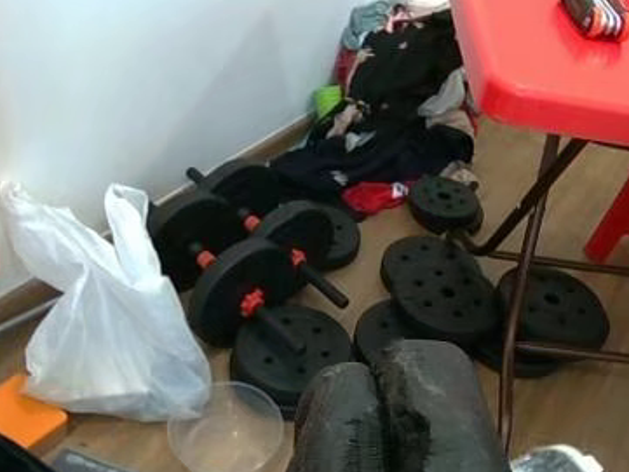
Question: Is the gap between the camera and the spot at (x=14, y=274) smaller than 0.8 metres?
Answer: no

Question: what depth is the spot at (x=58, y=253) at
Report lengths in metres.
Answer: About 1.028 metres from the camera.

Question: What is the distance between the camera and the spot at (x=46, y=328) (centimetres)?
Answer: I'd say 102.2 centimetres.

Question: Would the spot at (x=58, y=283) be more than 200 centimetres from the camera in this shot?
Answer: no

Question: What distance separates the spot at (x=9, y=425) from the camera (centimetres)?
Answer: Maybe 101.1 centimetres.

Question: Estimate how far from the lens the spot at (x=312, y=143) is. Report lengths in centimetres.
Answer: Close to 171.0 centimetres.

